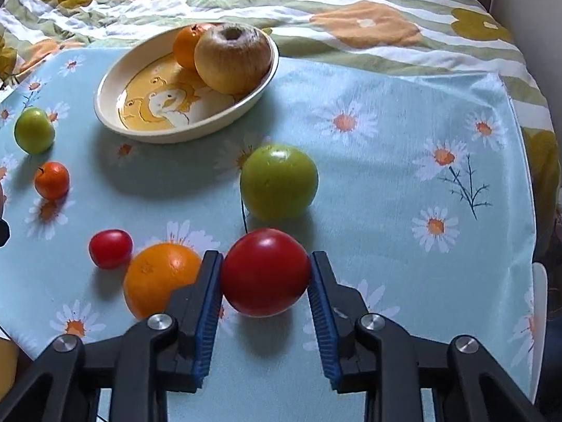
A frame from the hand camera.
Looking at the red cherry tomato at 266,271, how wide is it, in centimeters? 3.1 centimeters
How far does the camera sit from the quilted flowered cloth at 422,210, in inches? 8.9 inches
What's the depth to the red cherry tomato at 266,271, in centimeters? 10.1 centimeters
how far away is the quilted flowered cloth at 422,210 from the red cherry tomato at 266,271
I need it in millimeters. 176 millimeters
